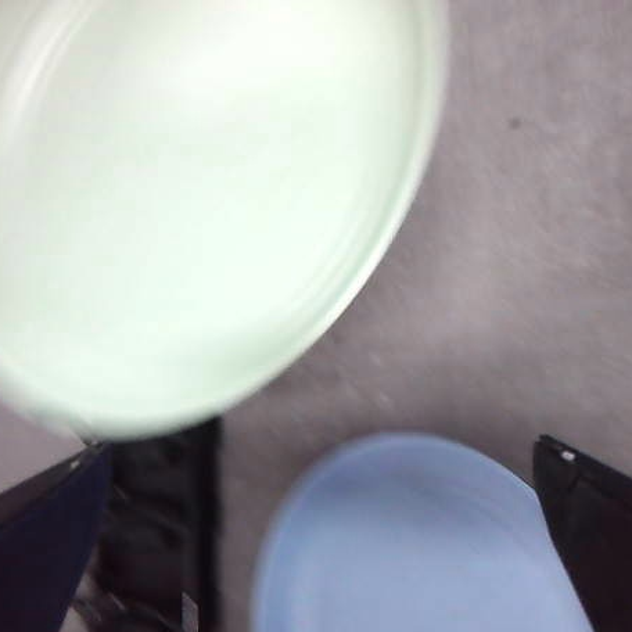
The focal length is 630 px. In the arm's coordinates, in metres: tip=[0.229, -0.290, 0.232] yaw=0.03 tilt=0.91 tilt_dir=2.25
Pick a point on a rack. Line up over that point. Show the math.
Rack: at (162, 542)
Spot straight below the gripper: (323, 460)
Error right in the picture ≈ -0.008 m
Error up in the picture ≈ -0.017 m
Picture right, in the arm's axes = (cos(yaw), sin(yaw)) = (cos(0.03), sin(0.03)) = (1.000, 0.030)
Picture up, in the arm's axes = (-sin(yaw), cos(yaw)) = (-0.030, 1.000)
Move = error right × picture right + error up × picture up = -0.008 × (1.000, 0.030) + (-0.017) × (-0.030, 1.000) = (-0.007, -0.017) m
Target = tip + move = (0.229, -0.290) + (-0.007, -0.017) = (0.222, -0.307) m
Length of the move = √((-0.007)² + (-0.017)²) = 0.018 m
Already lined up (within 0.02 m)? 0.018 < 0.02, so yes
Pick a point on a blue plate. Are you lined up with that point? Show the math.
Blue plate: at (424, 568)
Spot straight below the gripper: (323, 460)
Error right in the picture ≈ -0.097 m, ignoring height (the point only appears right of the landing spot because of the viewpoint)
Error up in the picture ≈ -0.029 m
Picture right, in the arm's axes = (cos(yaw), sin(yaw)) = (cos(0.03), sin(0.03)) = (1.000, 0.030)
Picture up, in the arm's axes = (-sin(yaw), cos(yaw)) = (-0.030, 1.000)
Move = error right × picture right + error up × picture up = -0.097 × (1.000, 0.030) + (-0.029) × (-0.030, 1.000) = (-0.096, -0.032) m
Target = tip + move = (0.229, -0.290) + (-0.096, -0.032) = (0.133, -0.322) m
Length of the move = √((-0.096)² + (-0.032)²) = 0.101 m
Lined up (within 0.02 m)? 0.101 ≥ 0.02, so no
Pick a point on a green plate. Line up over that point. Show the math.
Green plate: at (176, 208)
Spot straight below the gripper: (323, 460)
Error right in the picture ≈ -0.094 m
Error up in the picture ≈ 0.106 m
Picture right, in the arm's axes = (cos(yaw), sin(yaw)) = (cos(0.03), sin(0.03)) = (1.000, 0.030)
Picture up, in the arm's axes = (-sin(yaw), cos(yaw)) = (-0.030, 1.000)
Move = error right × picture right + error up × picture up = -0.094 × (1.000, 0.030) + 0.106 × (-0.030, 1.000) = (-0.097, 0.103) m
Target = tip + move = (0.229, -0.290) + (-0.097, 0.103) = (0.132, -0.187) m
Length of the move = √((-0.097)² + 0.103²) = 0.141 m
Already lined up (within 0.02 m)? 0.141 ≥ 0.02, so no
